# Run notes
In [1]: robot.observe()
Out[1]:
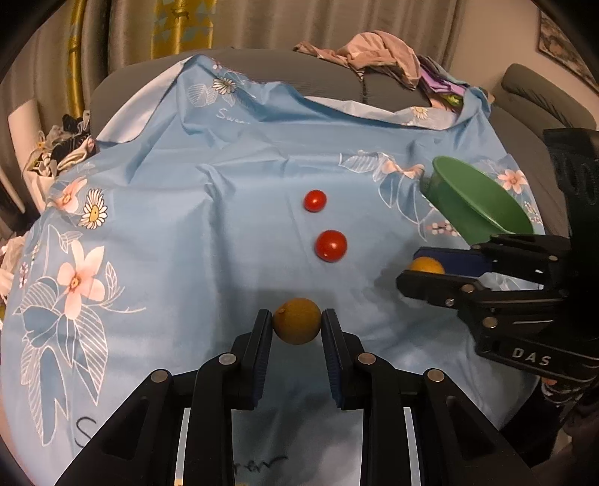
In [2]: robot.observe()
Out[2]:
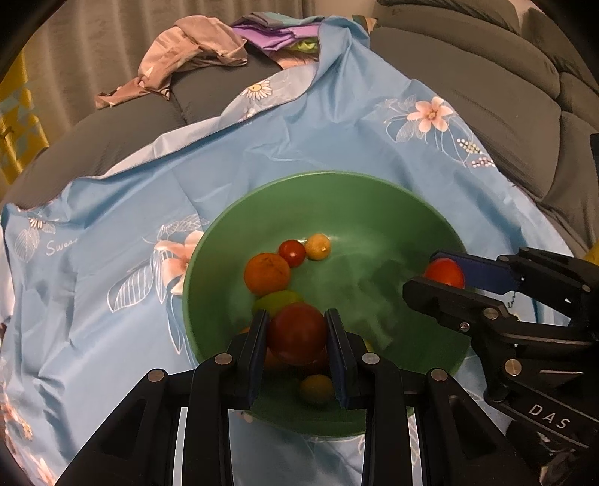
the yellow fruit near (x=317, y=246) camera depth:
222 mm
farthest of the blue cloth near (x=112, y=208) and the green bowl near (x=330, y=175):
the blue cloth
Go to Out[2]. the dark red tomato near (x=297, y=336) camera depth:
98 mm
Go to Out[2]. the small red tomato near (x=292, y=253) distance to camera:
221 mm
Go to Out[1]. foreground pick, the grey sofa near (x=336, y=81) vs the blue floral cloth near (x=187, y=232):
the blue floral cloth
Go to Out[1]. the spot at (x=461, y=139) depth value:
561 mm
